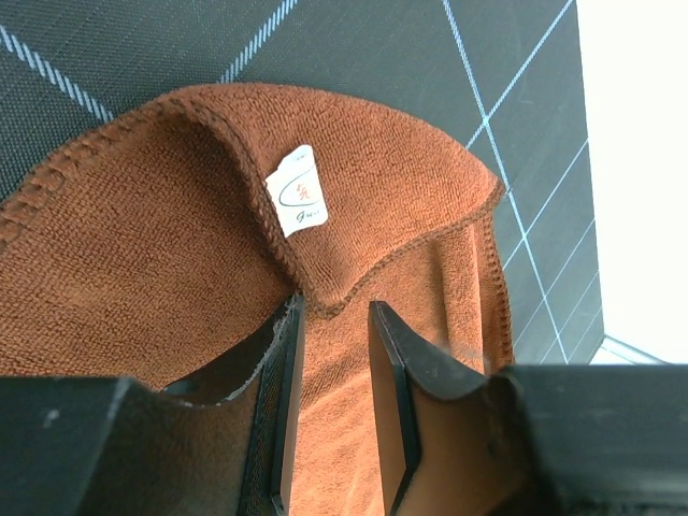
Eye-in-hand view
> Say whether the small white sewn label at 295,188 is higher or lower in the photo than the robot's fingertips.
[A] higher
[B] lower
A
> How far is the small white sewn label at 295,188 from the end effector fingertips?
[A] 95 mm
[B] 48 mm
B
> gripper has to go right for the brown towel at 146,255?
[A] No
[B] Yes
A
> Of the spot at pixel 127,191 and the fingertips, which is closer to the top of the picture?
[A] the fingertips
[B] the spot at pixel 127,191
B
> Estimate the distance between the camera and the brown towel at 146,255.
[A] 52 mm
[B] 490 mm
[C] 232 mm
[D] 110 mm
D
